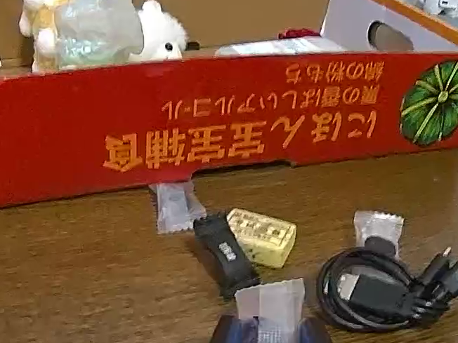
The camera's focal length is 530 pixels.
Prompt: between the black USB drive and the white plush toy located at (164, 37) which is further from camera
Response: the white plush toy

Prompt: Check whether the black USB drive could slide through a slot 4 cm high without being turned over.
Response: Yes

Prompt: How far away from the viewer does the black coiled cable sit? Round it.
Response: Looks like 20 cm.

